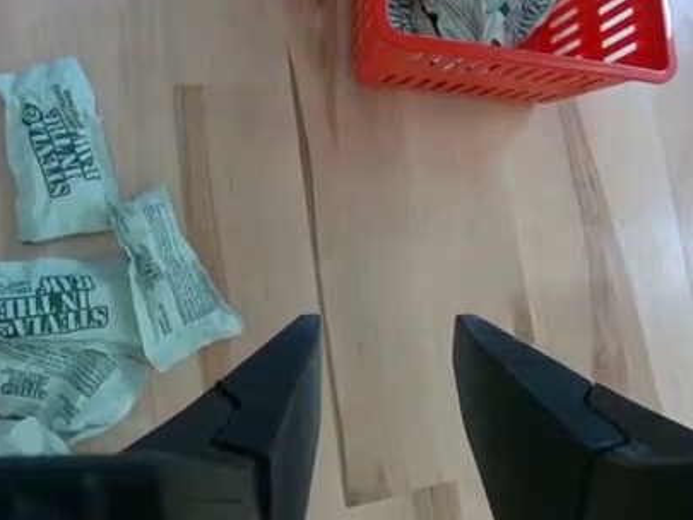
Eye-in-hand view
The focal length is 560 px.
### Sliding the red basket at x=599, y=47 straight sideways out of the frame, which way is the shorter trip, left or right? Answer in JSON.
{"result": "right"}

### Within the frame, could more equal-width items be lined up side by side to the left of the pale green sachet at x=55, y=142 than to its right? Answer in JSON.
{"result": "no"}

